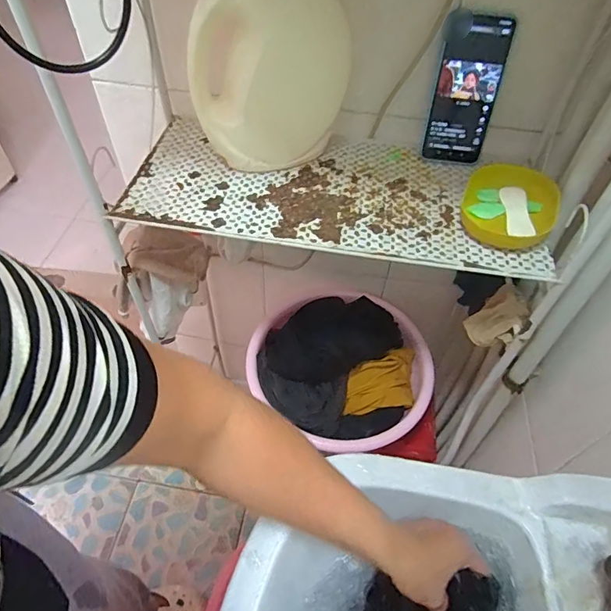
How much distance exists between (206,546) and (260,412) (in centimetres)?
101.2

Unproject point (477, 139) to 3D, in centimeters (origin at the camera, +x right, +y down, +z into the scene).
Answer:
(23.9, -23.0, 63.5)

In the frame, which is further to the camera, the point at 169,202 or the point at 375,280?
the point at 375,280

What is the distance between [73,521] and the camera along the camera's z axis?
1227 millimetres

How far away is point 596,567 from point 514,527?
0.080m

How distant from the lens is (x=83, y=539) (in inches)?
46.38

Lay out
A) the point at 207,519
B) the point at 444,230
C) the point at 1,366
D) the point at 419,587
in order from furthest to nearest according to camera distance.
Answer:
the point at 207,519 > the point at 444,230 > the point at 419,587 > the point at 1,366

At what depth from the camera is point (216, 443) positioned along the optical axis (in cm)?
31.2

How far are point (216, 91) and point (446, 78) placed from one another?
30.1 centimetres

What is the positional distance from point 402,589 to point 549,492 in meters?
0.190

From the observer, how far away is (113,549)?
1148 mm

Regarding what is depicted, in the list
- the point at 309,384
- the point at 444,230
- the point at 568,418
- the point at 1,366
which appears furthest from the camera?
the point at 309,384

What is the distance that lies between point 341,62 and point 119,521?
1225 mm

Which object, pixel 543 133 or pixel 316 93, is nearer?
pixel 316 93

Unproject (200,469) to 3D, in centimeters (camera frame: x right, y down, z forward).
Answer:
(-7.4, 11.5, 31.3)

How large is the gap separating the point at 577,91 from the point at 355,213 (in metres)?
0.337

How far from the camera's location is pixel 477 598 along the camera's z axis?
0.433m

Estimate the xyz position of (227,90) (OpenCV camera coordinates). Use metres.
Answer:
(-0.092, -0.253, 0.540)

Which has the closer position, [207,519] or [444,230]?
[444,230]

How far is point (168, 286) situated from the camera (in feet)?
2.308

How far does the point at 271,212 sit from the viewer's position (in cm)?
56.2

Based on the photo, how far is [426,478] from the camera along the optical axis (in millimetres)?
479

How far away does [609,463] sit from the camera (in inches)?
20.61
